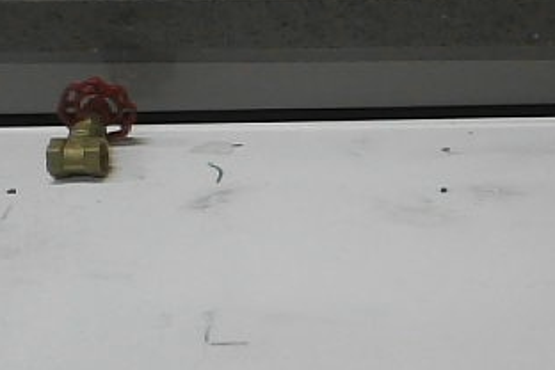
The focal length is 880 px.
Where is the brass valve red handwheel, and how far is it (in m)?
(96, 112), 0.600 m
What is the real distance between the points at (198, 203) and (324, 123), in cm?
15.0
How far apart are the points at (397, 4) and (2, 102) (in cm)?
31.1
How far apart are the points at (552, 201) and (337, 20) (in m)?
0.21
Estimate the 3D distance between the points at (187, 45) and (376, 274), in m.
0.26
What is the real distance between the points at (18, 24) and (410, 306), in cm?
38.0
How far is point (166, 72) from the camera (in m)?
0.65
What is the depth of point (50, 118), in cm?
66.5
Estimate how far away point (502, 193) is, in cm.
54.6
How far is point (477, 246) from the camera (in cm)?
48.5
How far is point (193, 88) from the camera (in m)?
0.66
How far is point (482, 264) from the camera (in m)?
0.47
